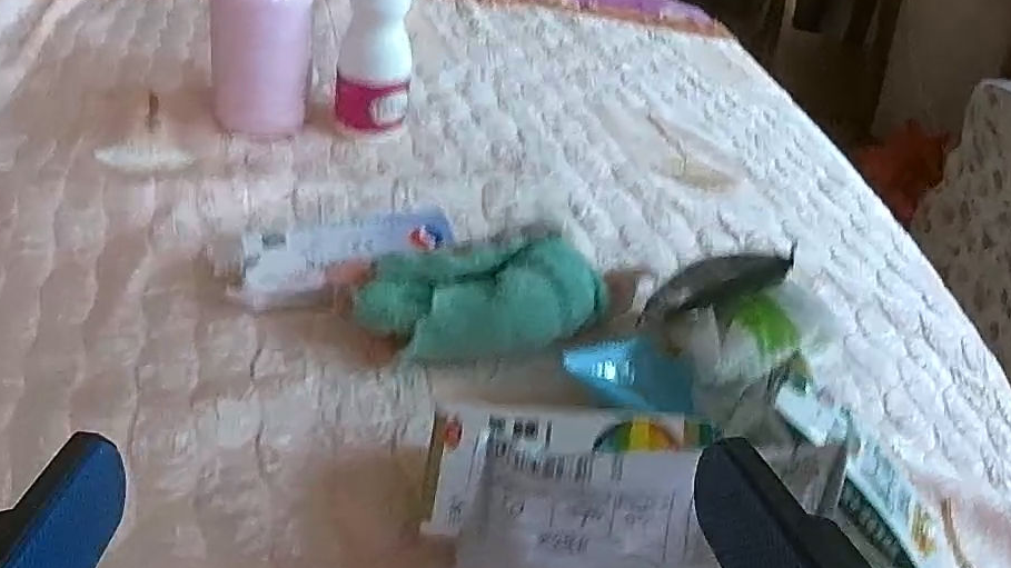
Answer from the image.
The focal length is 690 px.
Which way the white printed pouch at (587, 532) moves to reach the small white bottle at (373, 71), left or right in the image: left.
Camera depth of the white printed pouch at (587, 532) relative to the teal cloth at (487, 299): closer.
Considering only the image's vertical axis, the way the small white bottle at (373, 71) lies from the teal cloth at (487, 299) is up.
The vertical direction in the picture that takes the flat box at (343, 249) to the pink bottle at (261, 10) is up.
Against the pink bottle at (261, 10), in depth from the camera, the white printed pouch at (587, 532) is closer.
